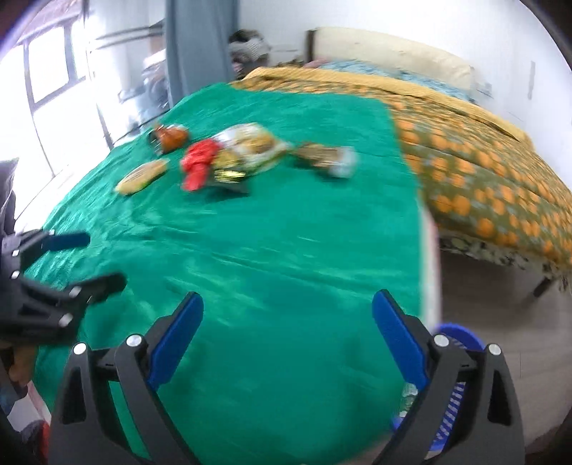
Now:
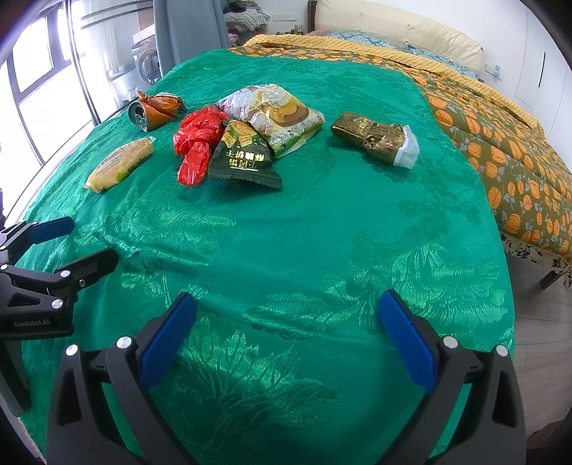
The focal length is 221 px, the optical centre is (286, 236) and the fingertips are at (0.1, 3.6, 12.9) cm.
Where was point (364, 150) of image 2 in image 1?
[316, 168]
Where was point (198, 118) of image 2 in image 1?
[199, 148]
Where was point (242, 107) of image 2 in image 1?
[229, 141]
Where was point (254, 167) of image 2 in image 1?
[235, 180]
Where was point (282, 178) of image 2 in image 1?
[252, 187]
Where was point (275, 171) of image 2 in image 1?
[249, 183]
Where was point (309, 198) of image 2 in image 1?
[268, 199]
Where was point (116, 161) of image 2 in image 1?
[138, 175]
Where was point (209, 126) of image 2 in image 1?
[207, 153]
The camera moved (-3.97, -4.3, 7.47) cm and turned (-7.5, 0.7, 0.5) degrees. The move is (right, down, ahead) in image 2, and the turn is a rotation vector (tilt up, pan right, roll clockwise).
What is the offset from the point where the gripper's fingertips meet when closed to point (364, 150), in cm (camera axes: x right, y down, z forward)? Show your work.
In image 1: (316, 168)
Lens distortion: too large to triangulate
Depth ≈ 19.0 cm
Right of the camera ≈ 7.5 cm
Down from the camera ≈ -8.2 cm
Offset = (right, down, depth) - fingertips = (7.5, -8.2, 19.0) - (0.1, 3.6, 12.9) = (7.4, -11.8, 6.1) cm
Between the fingers? no
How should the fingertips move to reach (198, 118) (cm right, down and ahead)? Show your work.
In image 1: (199, 148)
Lens distortion: too large to triangulate
Depth ≈ 17.7 cm
Right of the camera ≈ -8.4 cm
Down from the camera ≈ -11.3 cm
Offset = (right, down, depth) - fingertips = (-8.4, -11.3, 17.7) - (0.1, 3.6, 12.9) = (-8.5, -14.9, 4.8) cm
Between the fingers? no
